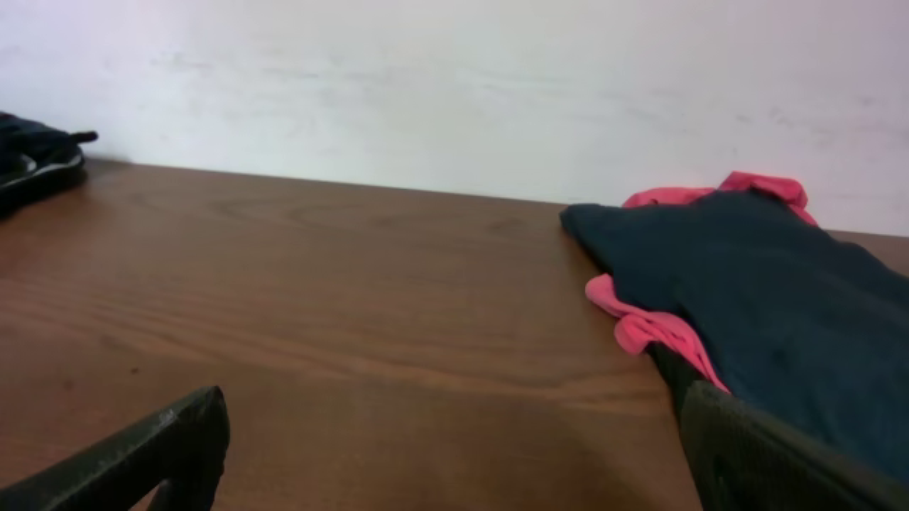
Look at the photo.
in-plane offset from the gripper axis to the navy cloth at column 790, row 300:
26.5 centimetres right and 11.1 centimetres down
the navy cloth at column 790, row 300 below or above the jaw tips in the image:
above
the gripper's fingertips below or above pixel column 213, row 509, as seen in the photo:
above
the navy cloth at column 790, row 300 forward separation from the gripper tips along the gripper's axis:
24.0 centimetres
